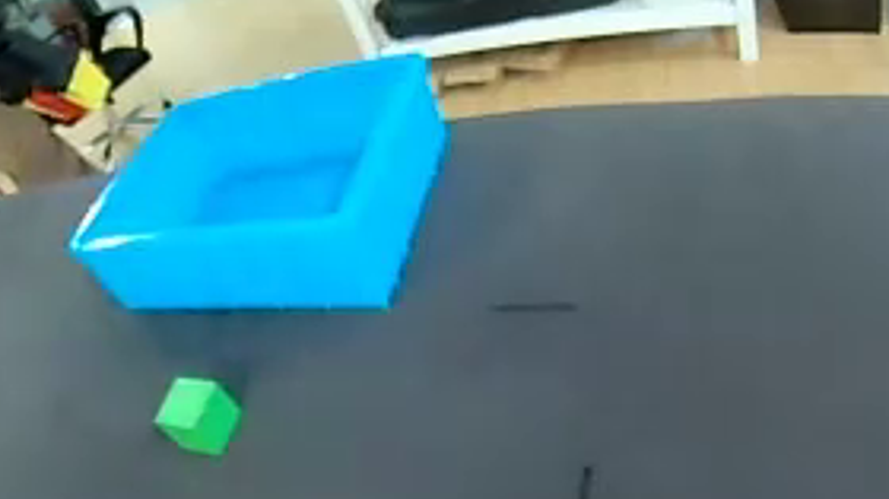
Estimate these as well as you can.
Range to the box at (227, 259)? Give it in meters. 0.385 m
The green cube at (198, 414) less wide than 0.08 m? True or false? true
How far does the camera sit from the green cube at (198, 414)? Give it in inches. 13.7 in
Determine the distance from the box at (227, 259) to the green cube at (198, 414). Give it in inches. 3.7 in
